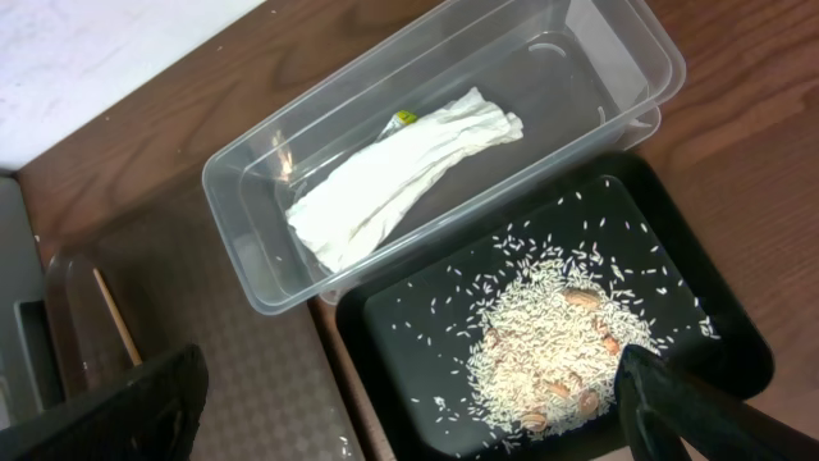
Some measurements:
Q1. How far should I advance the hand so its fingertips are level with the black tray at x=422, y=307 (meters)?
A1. 0.232 m

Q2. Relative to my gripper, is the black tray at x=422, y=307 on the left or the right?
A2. right

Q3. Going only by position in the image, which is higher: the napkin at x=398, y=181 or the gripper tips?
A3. the napkin at x=398, y=181

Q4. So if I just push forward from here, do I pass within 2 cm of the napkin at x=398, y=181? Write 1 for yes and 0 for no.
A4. 0

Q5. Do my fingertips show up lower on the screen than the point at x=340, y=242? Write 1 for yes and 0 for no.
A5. 1

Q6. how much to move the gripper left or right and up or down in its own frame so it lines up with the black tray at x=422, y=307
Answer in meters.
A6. right by 0.013 m, down by 0.143 m

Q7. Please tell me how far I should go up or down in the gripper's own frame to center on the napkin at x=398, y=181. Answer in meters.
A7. down by 0.035 m

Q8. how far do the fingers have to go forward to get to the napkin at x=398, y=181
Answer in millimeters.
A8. 254 mm

